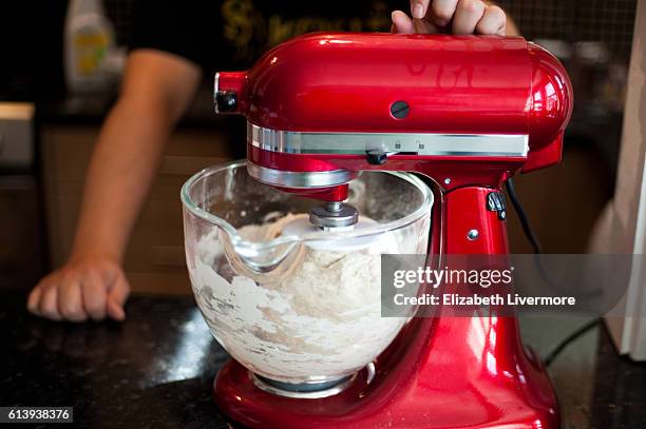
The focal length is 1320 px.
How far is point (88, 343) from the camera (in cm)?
154.9
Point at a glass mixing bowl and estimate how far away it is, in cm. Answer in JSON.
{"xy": [298, 271], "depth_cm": 128.4}
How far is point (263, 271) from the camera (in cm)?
128.0
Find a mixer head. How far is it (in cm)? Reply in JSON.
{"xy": [399, 109], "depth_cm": 125.5}
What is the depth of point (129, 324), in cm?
160.2
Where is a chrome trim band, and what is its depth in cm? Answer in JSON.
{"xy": [388, 143], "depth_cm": 127.0}
